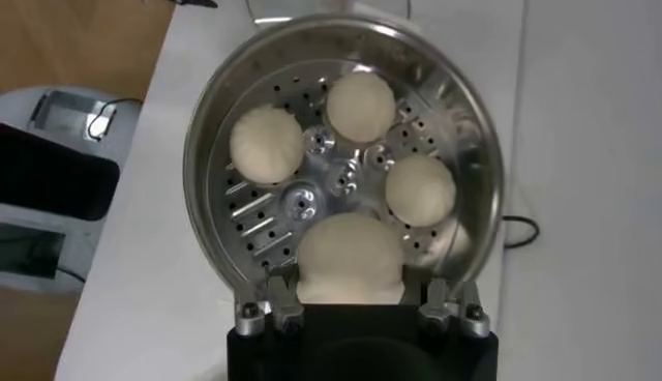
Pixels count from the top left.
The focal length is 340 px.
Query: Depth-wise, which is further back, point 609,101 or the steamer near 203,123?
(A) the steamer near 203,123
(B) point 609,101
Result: (B) point 609,101
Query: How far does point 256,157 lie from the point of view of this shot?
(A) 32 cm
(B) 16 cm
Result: (A) 32 cm
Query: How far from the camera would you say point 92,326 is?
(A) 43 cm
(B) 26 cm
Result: (A) 43 cm
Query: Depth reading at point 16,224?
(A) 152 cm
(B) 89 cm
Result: (B) 89 cm
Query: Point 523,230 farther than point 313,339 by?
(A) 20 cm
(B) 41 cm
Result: (B) 41 cm
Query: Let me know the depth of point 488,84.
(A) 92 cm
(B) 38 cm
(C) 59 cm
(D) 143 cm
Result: (C) 59 cm
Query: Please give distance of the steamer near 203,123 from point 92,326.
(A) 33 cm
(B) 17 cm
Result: (A) 33 cm
